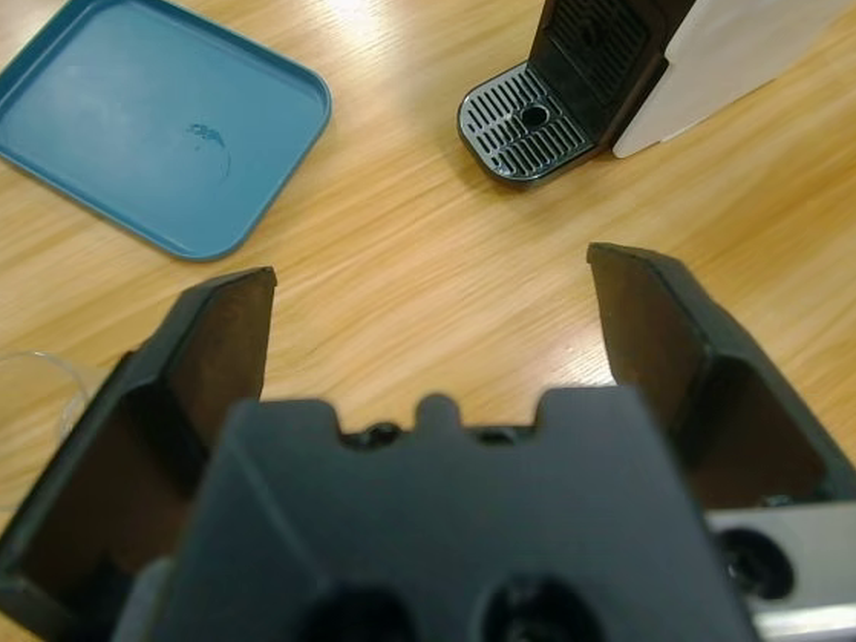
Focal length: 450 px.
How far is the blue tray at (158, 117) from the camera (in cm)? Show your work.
Actual span ≈ 17.1 cm
Edges: (97, 210), (203, 20)
Span in the image = √((203 − 97)² + (210 − 20)²) = 218 px
Distance = focal length × actual span / span in the image = 450 × 17.1 / 218 = 35.3 cm
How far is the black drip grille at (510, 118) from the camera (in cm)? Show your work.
Actual span ≈ 8.0 cm
Edges: (484, 84), (550, 171)
Span in the image = √((550 − 484)² + (171 − 84)²) = 109 px
Distance = focal length × actual span / span in the image = 450 × 8.0 / 109 = 33.0 cm
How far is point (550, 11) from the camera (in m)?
0.285
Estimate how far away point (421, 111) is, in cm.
34.7
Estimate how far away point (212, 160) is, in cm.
33.2
